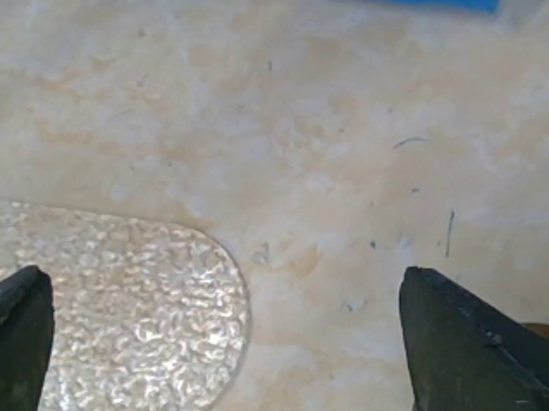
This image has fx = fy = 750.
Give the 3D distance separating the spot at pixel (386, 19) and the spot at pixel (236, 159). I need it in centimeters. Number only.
11.8
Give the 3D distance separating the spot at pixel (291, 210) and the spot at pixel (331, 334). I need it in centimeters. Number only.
7.2
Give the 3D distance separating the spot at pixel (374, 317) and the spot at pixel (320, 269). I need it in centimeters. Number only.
3.9
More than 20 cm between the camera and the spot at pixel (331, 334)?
yes
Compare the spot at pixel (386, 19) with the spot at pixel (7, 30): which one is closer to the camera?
spot at pixel (386, 19)
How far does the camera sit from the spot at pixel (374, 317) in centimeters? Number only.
37.4
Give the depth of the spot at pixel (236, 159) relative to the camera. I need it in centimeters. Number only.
43.7
